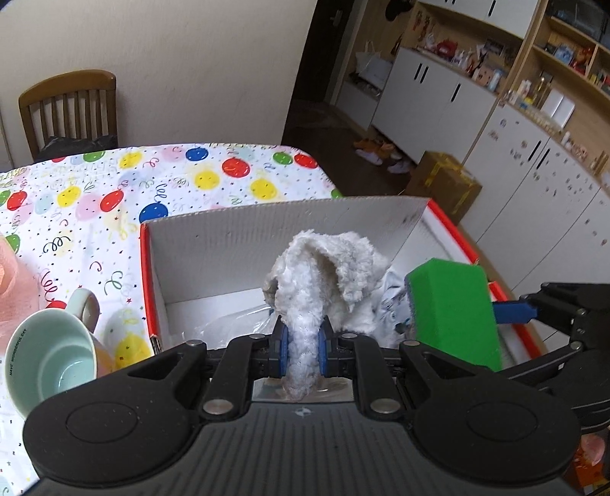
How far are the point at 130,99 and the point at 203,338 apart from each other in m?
1.004

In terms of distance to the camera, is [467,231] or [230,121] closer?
[230,121]

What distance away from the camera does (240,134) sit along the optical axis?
111.7 centimetres

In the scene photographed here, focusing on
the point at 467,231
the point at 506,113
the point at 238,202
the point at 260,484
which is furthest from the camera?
the point at 467,231

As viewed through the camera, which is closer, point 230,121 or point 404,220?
point 404,220

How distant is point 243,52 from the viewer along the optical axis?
33.14 inches

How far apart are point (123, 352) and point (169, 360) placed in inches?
6.76

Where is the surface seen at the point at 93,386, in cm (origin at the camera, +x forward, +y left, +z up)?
(5.3, 5.4, -3.4)

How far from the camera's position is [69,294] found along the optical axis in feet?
0.698

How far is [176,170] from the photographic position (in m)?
0.368

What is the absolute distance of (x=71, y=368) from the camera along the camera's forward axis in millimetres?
158

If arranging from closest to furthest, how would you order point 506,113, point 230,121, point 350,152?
point 230,121 < point 506,113 < point 350,152

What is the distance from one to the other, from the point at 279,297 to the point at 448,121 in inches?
76.24

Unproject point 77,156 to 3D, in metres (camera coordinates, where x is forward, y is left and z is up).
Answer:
(0.343, 0.372, 0.162)

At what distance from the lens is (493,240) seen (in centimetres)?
144.2

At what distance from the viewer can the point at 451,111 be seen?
59.36 inches

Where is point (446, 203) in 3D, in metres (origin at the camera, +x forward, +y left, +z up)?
(1.451, -0.814, 0.284)

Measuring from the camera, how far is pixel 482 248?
1.519 m

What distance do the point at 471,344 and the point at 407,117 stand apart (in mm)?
2128

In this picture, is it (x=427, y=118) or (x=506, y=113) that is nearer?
(x=506, y=113)

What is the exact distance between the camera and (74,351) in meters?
0.161

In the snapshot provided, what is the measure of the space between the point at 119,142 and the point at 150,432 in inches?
46.60

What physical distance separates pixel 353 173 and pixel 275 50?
3.680 feet
